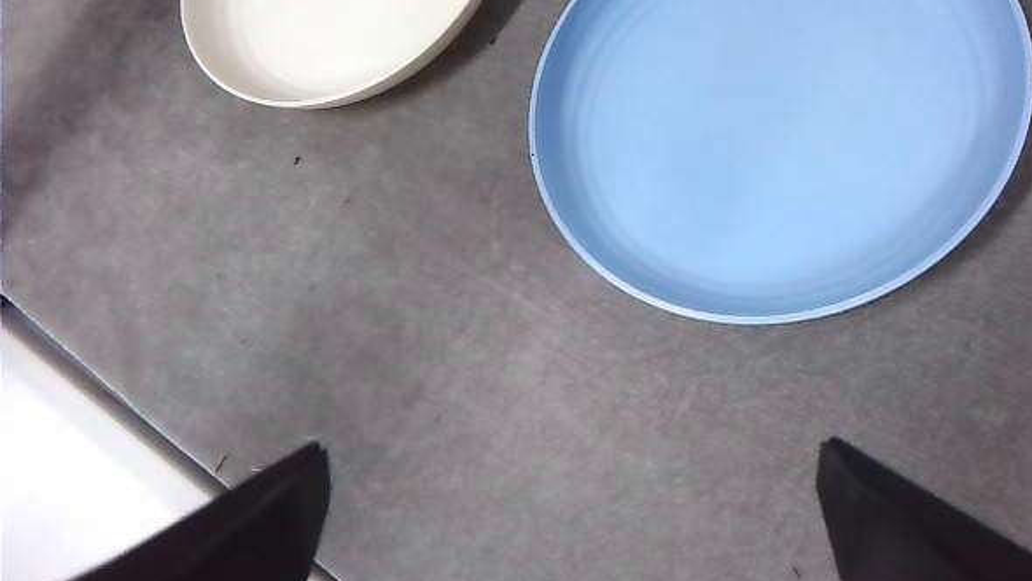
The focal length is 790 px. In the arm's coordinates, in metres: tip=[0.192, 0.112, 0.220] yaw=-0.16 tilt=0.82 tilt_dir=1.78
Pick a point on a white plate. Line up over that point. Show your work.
White plate: pixel (317, 4)
Where the gripper would land: (756, 542)
Offset right in the image ≈ -0.214 m
Offset up in the image ≈ 0.282 m
Image right, in the arm's axes = (cos(yaw), sin(yaw)) = (cos(-0.16), sin(-0.16)) = (0.987, -0.159)
Image up, in the arm's axes = (-sin(yaw), cos(yaw)) = (0.159, 0.987)
Move = offset right · image right + offset up · image up = -0.214 · (0.987, -0.159) + 0.282 · (0.159, 0.987) = (-0.166, 0.312) m
Goal = tip + move = (0.192, 0.112) + (-0.166, 0.312) = (0.026, 0.424) m
Length of the move = √((-0.166)² + 0.312²) = 0.353 m
Already lined up (within 0.02 m)? 0.353 ≥ 0.02, so no
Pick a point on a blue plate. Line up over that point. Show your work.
Blue plate: pixel (782, 91)
Where the gripper would land: (756, 542)
Offset right in the image ≈ 0.026 m
Offset up in the image ≈ 0.184 m
Image right, in the arm's axes = (cos(yaw), sin(yaw)) = (cos(-0.16), sin(-0.16)) = (0.987, -0.159)
Image up, in the arm's axes = (-sin(yaw), cos(yaw)) = (0.159, 0.987)
Move = offset right · image right + offset up · image up = 0.026 · (0.987, -0.159) + 0.184 · (0.159, 0.987) = (0.055, 0.177) m
Goal = tip + move = (0.192, 0.112) + (0.055, 0.177) = (0.247, 0.289) m
Length of the move = √(0.055² + 0.177²) = 0.185 m
Already lined up (within 0.02 m)? 0.185 ≥ 0.02, so no
